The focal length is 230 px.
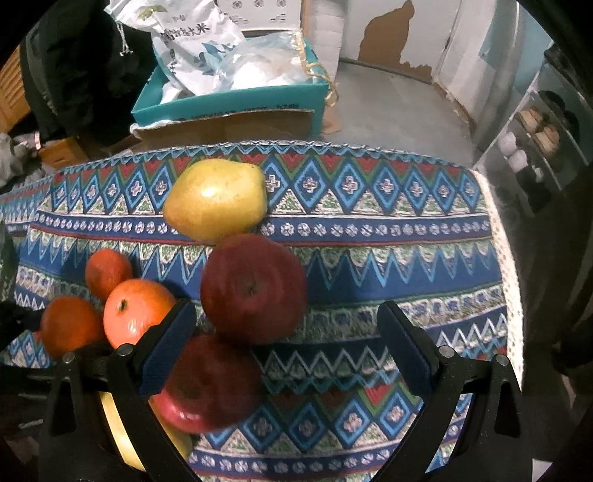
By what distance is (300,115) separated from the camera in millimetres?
358

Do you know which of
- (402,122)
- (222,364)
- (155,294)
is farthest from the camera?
(402,122)

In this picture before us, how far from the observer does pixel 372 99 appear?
0.913 metres

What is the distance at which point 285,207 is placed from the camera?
19.8cm

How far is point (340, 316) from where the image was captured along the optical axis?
0.558 ft

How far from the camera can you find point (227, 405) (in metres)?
0.100

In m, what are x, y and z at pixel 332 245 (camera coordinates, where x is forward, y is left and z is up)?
(0.191, -0.038, -0.005)

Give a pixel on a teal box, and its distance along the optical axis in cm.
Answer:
(230, 100), 31.2 cm

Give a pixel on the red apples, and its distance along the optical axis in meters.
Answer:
(254, 289), 0.120 meters

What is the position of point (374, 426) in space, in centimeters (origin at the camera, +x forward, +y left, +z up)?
(12.8, -7.1, -15.0)

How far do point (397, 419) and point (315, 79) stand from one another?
0.446 metres

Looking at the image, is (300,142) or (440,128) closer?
(300,142)

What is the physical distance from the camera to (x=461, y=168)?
198 millimetres

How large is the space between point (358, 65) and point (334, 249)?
149.0cm

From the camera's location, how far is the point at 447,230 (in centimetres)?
18.7

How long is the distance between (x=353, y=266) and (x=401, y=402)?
12.7cm

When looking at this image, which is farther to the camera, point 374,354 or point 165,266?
point 165,266

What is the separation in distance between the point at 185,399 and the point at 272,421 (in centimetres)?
7.8

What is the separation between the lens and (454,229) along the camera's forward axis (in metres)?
0.185
